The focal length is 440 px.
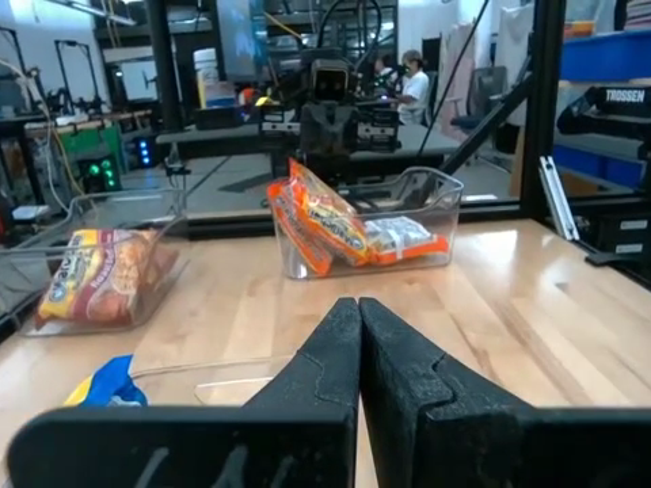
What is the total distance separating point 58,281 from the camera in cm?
48.6

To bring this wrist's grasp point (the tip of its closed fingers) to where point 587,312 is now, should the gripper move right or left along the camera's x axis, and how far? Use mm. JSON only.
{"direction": "right", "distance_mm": 265}

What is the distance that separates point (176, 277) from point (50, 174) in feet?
13.817

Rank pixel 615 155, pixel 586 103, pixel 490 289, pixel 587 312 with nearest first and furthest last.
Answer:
pixel 587 312 < pixel 490 289 < pixel 586 103 < pixel 615 155

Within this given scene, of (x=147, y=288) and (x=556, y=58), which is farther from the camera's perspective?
(x=556, y=58)

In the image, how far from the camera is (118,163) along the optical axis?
490.3 cm

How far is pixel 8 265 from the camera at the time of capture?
0.441 metres

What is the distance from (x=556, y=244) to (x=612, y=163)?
7.295 feet

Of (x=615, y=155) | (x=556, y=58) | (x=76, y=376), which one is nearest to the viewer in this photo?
(x=76, y=376)

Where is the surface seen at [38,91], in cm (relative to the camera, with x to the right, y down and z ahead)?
(-265.4, -141.1, 399.4)

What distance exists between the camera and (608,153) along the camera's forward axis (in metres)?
2.461

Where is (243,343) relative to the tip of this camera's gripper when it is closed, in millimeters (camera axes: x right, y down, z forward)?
(-91, 80, 331)

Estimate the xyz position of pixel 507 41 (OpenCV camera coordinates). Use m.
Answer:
(1.733, -1.928, 4.199)

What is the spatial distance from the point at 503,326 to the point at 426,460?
422mm

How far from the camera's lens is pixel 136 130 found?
521.5 centimetres

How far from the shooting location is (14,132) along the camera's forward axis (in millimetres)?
3782

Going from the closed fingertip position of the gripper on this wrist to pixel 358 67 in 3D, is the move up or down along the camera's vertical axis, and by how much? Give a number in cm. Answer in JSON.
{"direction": "up", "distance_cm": 26.0}

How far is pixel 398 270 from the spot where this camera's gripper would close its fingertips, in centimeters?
49.1

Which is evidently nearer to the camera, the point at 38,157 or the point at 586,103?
the point at 586,103

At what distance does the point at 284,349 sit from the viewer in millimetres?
428

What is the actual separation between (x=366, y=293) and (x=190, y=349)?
0.213 metres

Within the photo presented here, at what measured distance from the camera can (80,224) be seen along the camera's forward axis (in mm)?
655

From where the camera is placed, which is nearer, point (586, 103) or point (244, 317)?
point (244, 317)

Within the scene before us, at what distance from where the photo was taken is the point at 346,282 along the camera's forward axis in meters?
0.565

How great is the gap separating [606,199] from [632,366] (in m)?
0.517

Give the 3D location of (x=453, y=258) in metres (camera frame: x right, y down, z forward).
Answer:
(0.178, 0.020, 0.617)

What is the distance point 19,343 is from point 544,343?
53.7 centimetres
